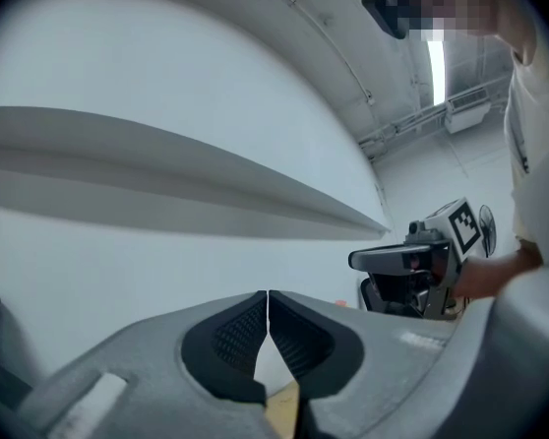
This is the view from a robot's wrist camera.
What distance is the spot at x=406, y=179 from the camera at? 2499 mm
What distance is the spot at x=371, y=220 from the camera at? 1257 mm
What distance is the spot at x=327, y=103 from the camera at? 1591 mm
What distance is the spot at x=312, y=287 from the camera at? 640 mm
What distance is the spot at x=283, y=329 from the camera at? 84 mm
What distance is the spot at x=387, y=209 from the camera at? 2641 mm
